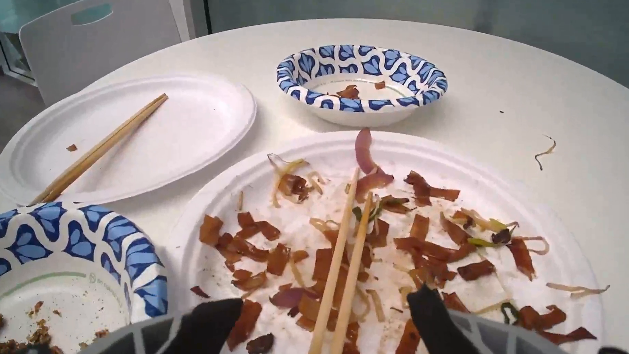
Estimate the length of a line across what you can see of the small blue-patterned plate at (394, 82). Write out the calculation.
Physical size ≈ 16.4 cm
Edge pixels: (276, 78), (443, 93)
Apparent size = √((443 - 276)² + (93 - 78)²) = 168 px
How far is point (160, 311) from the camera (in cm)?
13.9
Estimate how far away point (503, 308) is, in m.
0.18
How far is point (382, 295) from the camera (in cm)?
19.3
